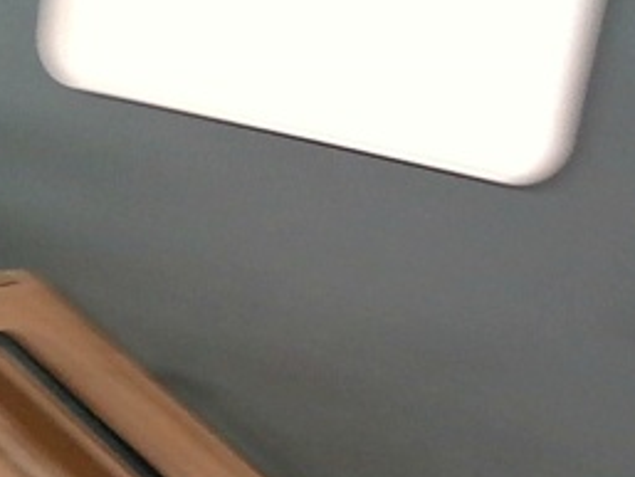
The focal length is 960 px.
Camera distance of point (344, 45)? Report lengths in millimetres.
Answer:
620 millimetres
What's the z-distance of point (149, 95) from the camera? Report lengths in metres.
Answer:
0.680 metres
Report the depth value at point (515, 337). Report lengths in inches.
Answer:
23.5 inches
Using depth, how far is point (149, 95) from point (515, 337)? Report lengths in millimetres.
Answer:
301 millimetres
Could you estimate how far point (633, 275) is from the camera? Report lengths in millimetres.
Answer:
562 millimetres
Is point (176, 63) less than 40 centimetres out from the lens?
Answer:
No
